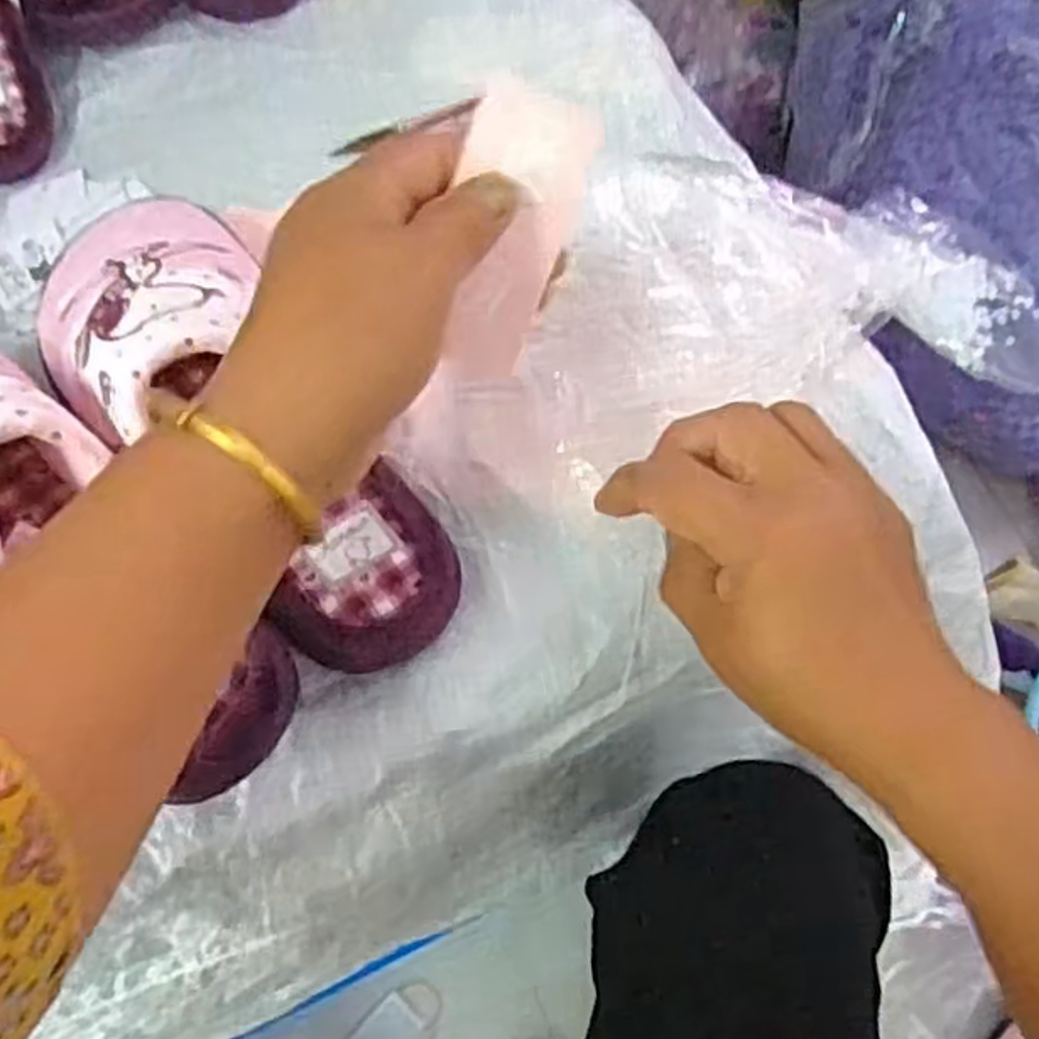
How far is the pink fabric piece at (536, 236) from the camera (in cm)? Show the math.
Edges: (542, 91), (464, 379)
Actual span ≈ 10.4 cm
Span in pixels = √((542 - 464)² + (379 - 91)²) = 298 px
Focal length ≈ 1010 px
Depth = focal length × actual span / span in pixels = 1010 × 10.4 / 298 = 35.2 cm
